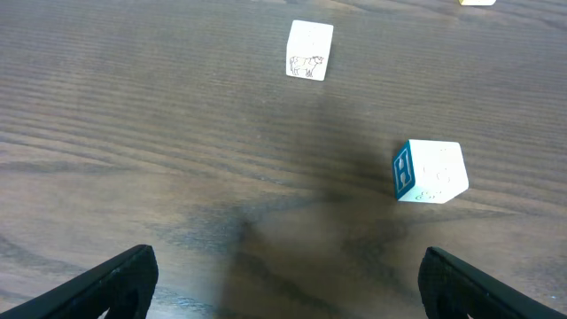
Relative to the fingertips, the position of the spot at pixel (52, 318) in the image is lower.
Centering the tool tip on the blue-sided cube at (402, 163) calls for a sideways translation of 74 millimetres right.
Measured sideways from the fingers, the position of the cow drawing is 11 millimetres right.
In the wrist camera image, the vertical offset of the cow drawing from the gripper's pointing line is 43 millimetres up.
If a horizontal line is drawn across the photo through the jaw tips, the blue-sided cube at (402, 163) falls above it.
